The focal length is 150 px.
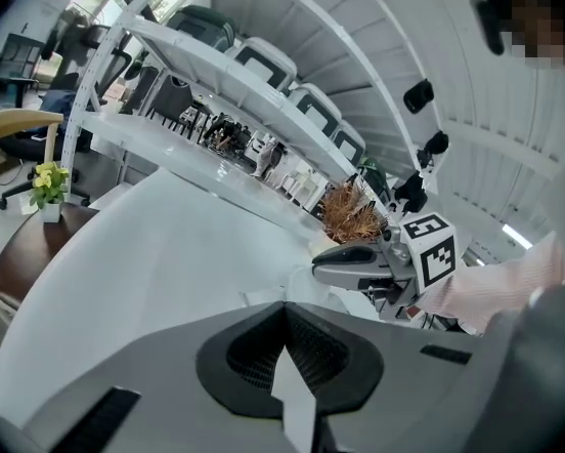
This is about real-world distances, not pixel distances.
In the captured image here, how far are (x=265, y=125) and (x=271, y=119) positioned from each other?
0.245 metres

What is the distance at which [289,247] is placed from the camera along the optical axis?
1.405 ft

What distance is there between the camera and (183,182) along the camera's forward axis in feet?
1.162

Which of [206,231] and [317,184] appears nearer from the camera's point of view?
[206,231]

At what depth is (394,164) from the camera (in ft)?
3.540

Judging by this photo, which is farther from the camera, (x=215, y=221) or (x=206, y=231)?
(x=215, y=221)

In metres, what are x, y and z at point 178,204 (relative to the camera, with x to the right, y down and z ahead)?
(-0.202, -0.044, 0.266)

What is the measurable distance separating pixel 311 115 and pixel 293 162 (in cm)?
381.0

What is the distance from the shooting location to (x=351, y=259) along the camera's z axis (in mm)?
239

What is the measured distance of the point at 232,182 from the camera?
0.643m

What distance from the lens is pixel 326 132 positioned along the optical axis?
0.699 metres

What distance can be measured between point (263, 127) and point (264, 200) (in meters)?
0.580

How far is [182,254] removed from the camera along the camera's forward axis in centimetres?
18.1

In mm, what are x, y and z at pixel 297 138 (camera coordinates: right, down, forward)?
(80, -469, 762)

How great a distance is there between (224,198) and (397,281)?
1.893 ft

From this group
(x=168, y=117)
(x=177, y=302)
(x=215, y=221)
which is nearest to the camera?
(x=177, y=302)

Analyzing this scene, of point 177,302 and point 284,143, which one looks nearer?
point 177,302

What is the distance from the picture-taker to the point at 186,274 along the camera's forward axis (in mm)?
161

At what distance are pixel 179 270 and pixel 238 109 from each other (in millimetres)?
1068

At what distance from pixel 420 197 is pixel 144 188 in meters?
1.521

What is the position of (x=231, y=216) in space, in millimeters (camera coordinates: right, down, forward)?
(-125, -24, 369)

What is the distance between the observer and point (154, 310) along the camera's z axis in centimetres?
10.4

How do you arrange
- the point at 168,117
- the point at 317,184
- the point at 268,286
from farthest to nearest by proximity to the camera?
the point at 317,184 > the point at 168,117 > the point at 268,286
